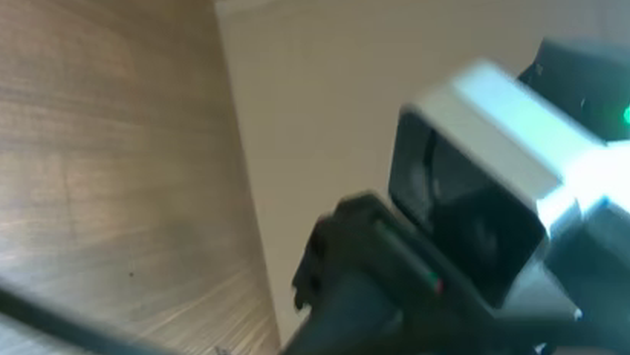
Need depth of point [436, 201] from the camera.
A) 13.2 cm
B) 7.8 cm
A)

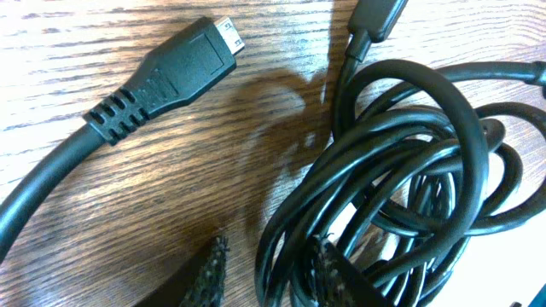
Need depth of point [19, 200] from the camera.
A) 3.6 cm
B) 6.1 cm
B)

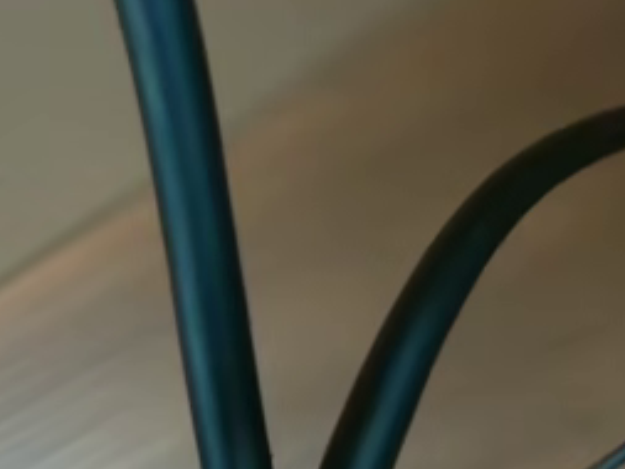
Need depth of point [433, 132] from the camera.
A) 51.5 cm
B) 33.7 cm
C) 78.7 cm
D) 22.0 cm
A)

